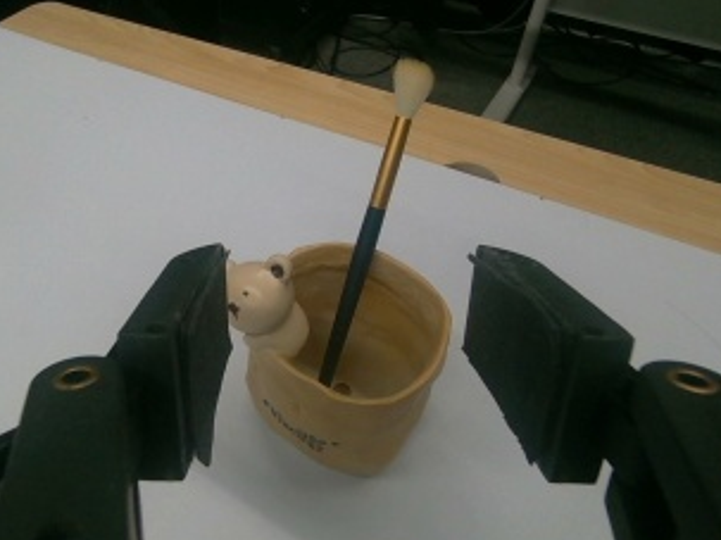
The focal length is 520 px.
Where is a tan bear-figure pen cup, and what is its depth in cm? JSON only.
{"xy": [348, 424], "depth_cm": 18.6}
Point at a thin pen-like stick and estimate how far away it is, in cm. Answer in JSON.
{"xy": [410, 74], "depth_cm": 18.4}
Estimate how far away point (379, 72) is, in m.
1.633
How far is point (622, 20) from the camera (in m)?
1.302
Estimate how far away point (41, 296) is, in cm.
30.2
